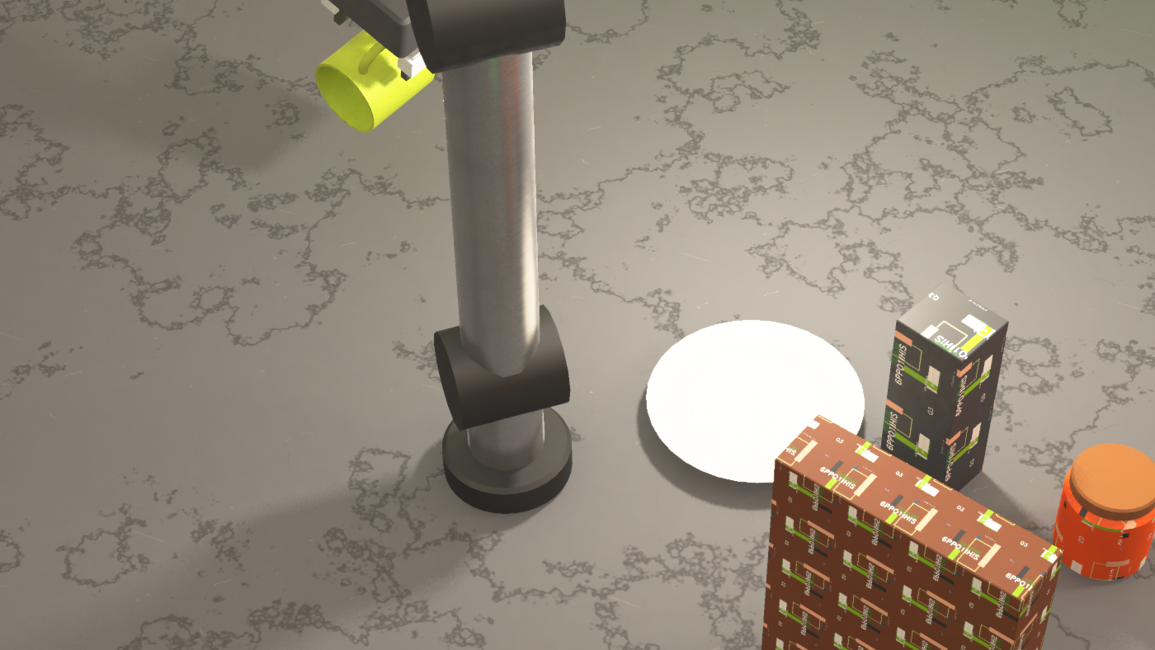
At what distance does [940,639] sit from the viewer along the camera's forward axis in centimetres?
157.5

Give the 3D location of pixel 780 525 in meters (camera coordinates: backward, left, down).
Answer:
(-1.622, -0.154, 0.152)

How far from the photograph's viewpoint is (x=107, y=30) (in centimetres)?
237.8

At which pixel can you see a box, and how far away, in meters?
(944,385), 1.780 meters

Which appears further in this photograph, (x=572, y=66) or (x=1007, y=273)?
(x=572, y=66)

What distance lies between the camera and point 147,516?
189.9 centimetres

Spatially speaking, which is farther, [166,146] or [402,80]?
[166,146]

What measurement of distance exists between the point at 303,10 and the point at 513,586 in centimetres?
84.2

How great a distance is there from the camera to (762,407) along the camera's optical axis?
1.97 metres

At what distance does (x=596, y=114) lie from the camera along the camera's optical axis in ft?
7.42

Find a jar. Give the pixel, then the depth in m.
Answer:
(1107, 512), 1.763 m

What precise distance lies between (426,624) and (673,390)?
1.086 ft

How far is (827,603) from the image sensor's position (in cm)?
164.4

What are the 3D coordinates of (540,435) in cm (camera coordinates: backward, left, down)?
(-188.0, 3.2, 9.7)

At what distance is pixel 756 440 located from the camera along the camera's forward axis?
1939mm

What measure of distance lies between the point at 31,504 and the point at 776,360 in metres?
0.69

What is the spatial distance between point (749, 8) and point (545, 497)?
0.74m

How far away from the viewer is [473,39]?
58.67 inches

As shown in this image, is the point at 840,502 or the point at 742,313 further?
the point at 742,313
